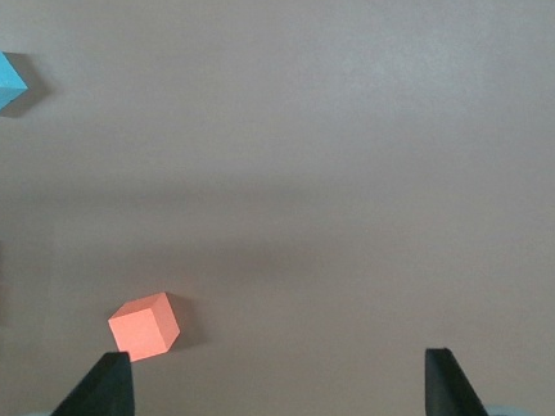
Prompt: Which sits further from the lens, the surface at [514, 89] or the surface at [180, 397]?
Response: the surface at [180, 397]

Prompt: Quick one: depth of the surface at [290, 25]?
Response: 616 millimeters

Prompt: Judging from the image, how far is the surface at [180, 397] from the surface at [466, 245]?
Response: 452 millimeters

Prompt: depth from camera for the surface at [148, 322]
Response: 647 millimeters

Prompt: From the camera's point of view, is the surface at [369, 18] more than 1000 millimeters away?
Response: no

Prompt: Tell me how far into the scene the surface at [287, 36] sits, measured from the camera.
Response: 619 millimeters

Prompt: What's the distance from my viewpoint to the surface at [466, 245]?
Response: 648 millimeters

